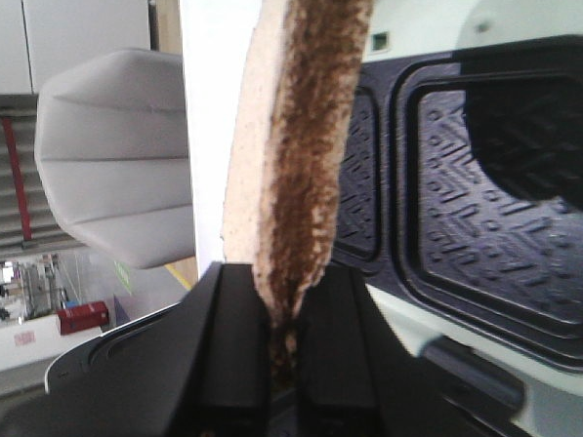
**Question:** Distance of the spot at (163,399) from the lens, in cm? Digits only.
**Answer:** 7

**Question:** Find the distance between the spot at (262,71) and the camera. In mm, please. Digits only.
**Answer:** 114

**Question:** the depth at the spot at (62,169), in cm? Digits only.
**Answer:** 109

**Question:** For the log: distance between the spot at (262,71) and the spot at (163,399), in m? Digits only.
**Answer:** 0.08

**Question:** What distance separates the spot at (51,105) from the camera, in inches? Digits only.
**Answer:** 41

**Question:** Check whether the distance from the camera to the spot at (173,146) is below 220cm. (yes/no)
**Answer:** Yes

